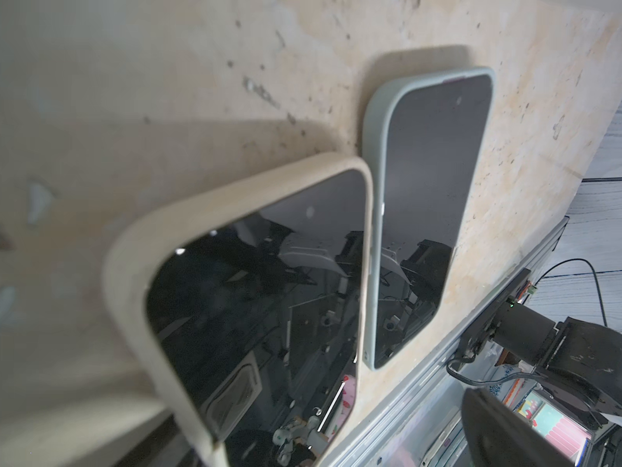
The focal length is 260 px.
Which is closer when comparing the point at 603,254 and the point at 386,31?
the point at 386,31

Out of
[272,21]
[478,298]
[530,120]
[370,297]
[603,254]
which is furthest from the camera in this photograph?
[603,254]

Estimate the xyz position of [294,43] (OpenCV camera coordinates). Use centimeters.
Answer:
(-0.4, -4.2, 6.4)

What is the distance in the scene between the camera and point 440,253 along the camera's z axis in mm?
145

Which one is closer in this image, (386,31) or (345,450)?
(386,31)

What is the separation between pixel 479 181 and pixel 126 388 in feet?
0.630

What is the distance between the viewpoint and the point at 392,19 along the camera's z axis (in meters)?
0.077

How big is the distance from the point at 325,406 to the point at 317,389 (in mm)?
17

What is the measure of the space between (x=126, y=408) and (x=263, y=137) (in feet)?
0.257

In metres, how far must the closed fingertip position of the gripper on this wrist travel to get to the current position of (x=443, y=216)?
0.095

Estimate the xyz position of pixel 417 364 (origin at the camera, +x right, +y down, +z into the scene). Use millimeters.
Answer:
(104, 119, 239)

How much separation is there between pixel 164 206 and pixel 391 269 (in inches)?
3.64

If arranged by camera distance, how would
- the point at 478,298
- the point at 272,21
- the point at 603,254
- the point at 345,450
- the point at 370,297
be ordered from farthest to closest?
the point at 603,254
the point at 478,298
the point at 345,450
the point at 370,297
the point at 272,21

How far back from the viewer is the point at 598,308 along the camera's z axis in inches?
18.67

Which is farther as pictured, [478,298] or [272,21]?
[478,298]

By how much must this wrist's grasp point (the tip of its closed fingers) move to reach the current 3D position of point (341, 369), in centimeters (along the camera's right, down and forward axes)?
(0.6, 0.4, 2.4)

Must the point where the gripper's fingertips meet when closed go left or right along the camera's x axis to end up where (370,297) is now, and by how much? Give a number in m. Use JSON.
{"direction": "right", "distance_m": 0.019}

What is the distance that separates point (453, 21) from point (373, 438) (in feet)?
0.910

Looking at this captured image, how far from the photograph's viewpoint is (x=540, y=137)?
7.84 inches

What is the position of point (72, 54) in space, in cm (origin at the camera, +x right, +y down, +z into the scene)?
(-3.7, -2.6, 4.6)

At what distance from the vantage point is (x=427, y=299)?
15.9 cm

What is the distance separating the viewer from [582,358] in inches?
9.97

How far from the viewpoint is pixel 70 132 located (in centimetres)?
4.9

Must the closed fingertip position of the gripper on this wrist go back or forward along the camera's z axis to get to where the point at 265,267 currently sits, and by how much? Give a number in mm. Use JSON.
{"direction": "back", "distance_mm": 23}

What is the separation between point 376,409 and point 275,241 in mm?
212

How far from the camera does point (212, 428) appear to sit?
0.253ft

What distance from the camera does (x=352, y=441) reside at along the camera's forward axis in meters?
0.200
